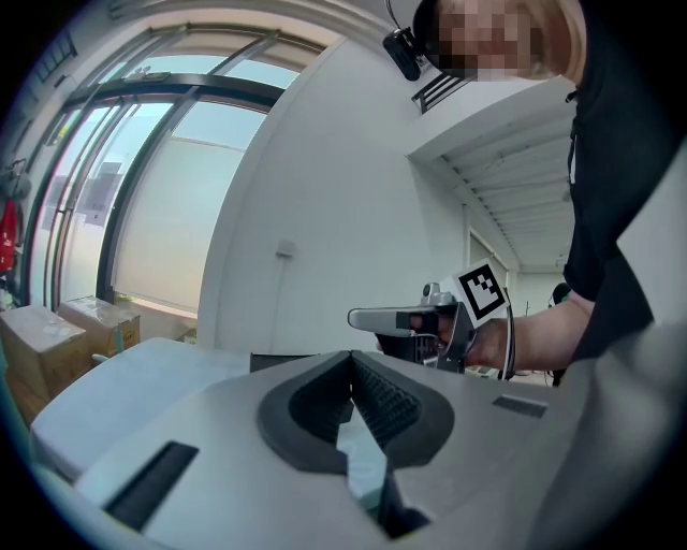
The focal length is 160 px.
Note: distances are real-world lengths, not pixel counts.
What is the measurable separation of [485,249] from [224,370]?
3683mm

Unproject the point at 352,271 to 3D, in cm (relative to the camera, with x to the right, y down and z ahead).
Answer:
(4.7, -1.1, 101.5)

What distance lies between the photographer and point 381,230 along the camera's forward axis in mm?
1128

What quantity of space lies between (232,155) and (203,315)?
1.16 m

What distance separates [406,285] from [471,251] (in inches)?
67.66

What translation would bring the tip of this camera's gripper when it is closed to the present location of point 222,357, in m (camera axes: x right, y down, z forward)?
(-0.490, 0.279, 0.397)

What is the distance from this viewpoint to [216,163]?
2.879 feet

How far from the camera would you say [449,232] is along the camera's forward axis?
159.4 cm

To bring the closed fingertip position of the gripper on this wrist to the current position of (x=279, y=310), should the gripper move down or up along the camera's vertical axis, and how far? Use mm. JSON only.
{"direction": "down", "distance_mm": 148}

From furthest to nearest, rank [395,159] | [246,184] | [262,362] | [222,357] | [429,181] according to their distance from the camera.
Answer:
1. [429,181]
2. [395,159]
3. [246,184]
4. [222,357]
5. [262,362]

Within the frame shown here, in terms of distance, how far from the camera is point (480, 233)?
216.3 centimetres

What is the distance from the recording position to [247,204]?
0.73m

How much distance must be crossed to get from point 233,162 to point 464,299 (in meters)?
1.51

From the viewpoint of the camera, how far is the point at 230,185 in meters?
0.67

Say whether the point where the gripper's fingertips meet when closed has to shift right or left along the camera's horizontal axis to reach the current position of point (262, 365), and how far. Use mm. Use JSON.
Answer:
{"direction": "left", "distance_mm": 257}

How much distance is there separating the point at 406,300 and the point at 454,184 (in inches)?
62.39

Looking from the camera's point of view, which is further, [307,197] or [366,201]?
[366,201]

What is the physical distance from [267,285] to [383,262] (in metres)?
0.77

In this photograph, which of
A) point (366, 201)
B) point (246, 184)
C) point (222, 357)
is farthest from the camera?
point (366, 201)

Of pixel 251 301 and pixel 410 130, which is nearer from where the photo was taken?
pixel 251 301

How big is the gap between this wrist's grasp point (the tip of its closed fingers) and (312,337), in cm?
86.6

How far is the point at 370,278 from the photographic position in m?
1.08

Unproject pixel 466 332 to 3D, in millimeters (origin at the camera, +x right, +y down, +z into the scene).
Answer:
(130, 64, 144)

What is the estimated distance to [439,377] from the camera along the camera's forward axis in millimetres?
67

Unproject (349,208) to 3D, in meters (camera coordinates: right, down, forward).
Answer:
(0.028, -0.416, 1.008)

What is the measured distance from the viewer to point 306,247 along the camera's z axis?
0.88 metres

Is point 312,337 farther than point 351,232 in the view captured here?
No
